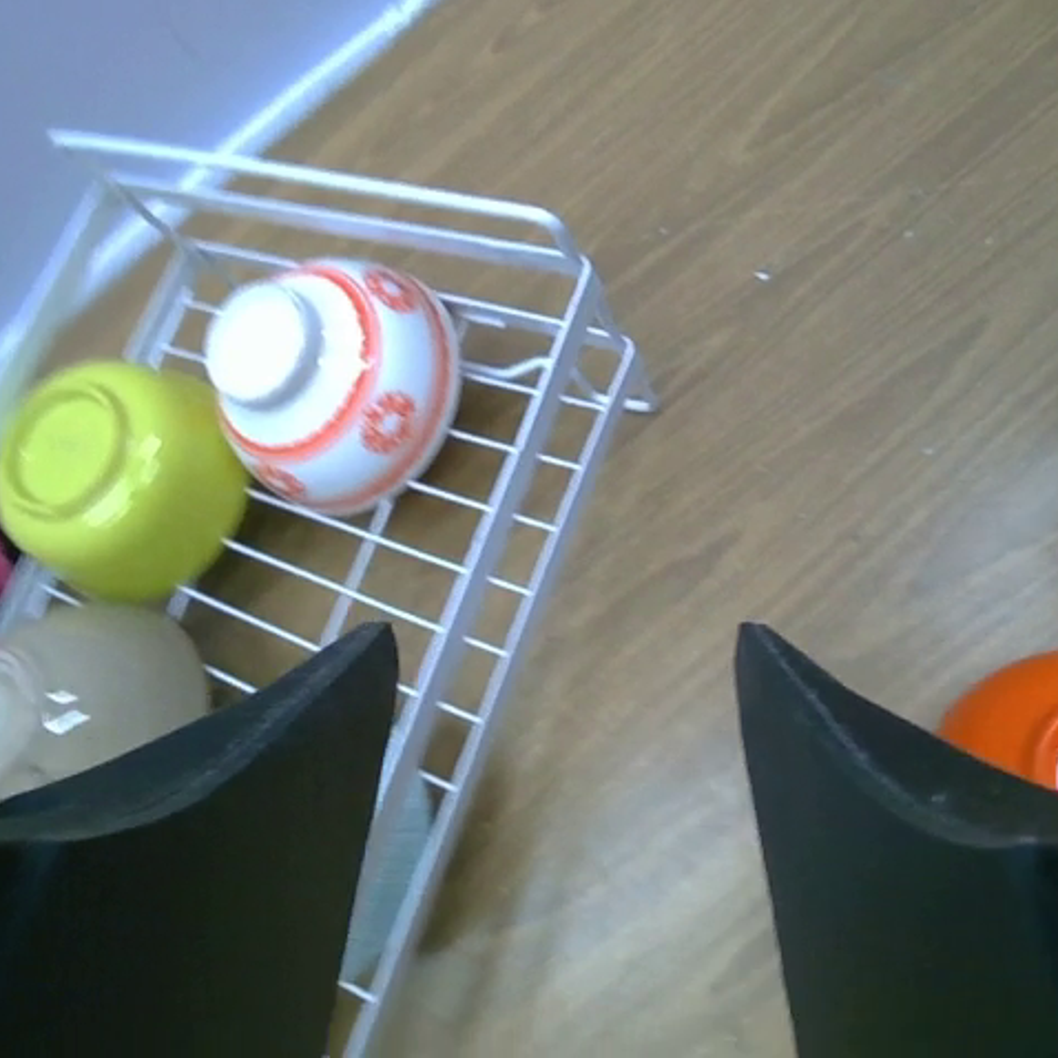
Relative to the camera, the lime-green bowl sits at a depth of 355 mm.
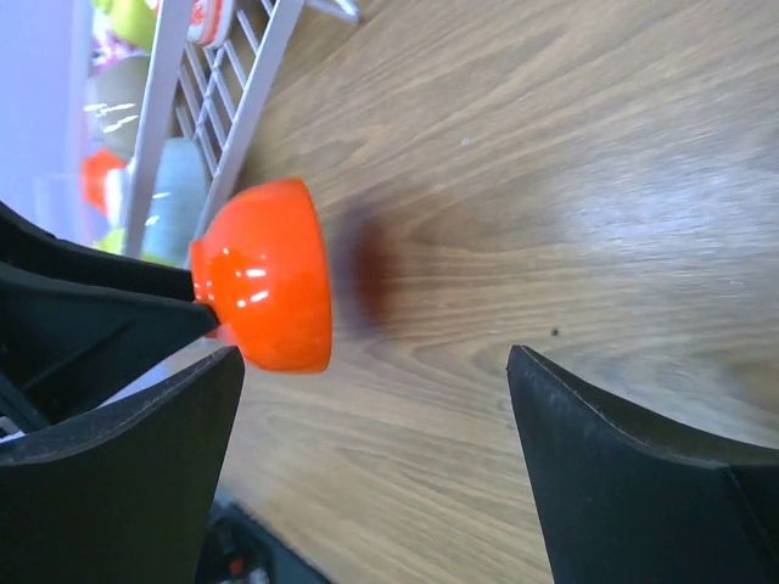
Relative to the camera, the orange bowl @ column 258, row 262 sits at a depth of 219 mm.
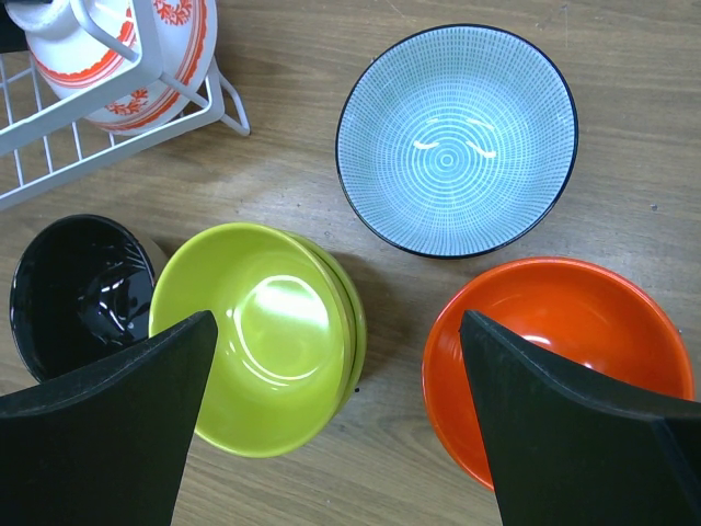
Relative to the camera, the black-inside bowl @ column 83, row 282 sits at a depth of 296 mm.
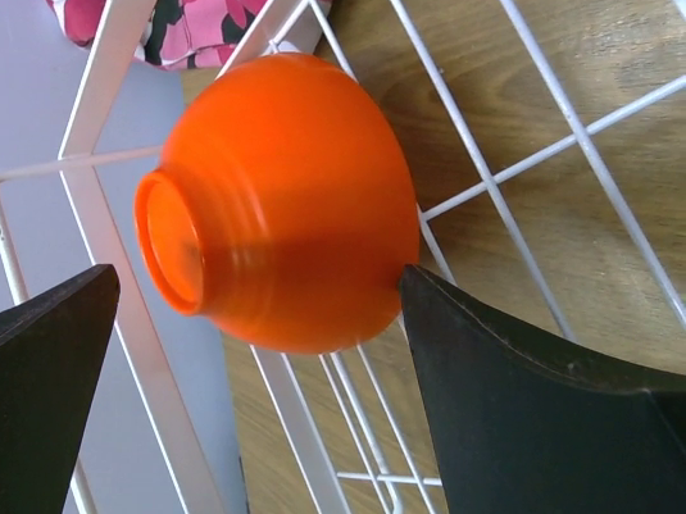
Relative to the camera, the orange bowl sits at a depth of 135 mm.
